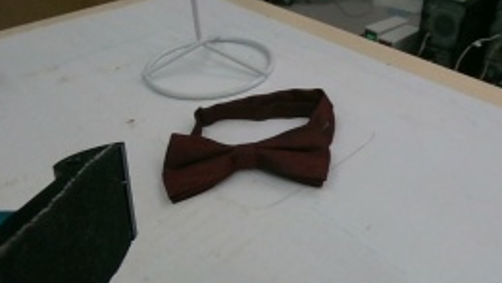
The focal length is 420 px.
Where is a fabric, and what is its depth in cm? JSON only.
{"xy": [291, 154], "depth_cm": 29.9}
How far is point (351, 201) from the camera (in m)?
0.280
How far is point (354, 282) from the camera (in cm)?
22.9
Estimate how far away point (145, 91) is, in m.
0.412
